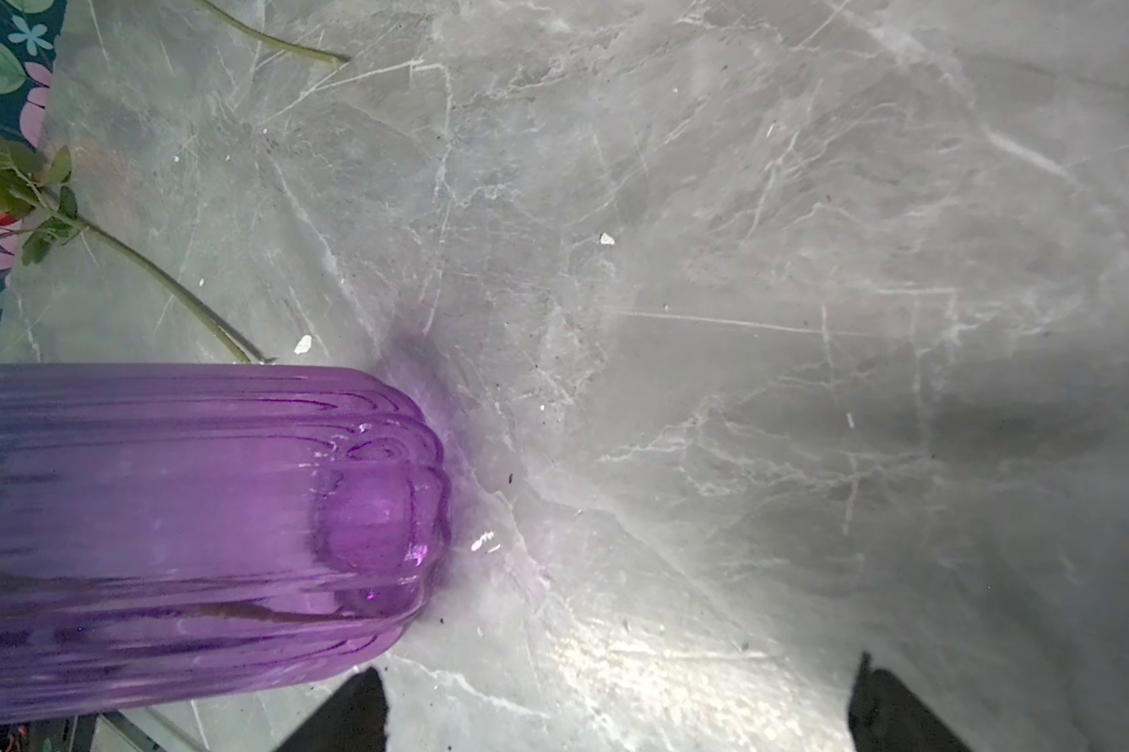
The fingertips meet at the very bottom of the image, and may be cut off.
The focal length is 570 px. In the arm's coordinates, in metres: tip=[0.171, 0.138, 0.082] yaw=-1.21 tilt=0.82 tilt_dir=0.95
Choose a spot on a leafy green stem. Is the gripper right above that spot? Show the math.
Leafy green stem: pixel (311, 53)
Spot straight below the gripper: (745, 621)
Error right in the image: about -0.231 m
Error up in the image: about 0.256 m
Image right, in the arm's axes = (cos(yaw), sin(yaw)) = (cos(-1.21), sin(-1.21)) = (0.353, -0.936)
Image up, in the arm's axes = (-sin(yaw), cos(yaw)) = (0.936, 0.353)
Move = error right * image right + error up * image up = -0.231 * (0.353, -0.936) + 0.256 * (0.936, 0.353) = (0.158, 0.307) m
Target = tip + move = (0.171, 0.138) + (0.158, 0.307) = (0.329, 0.445) m
Distance to move = sqrt(0.158^2 + 0.307^2) = 0.345 m
Lined up (within 0.02 m)? 0.345 >= 0.02, so no
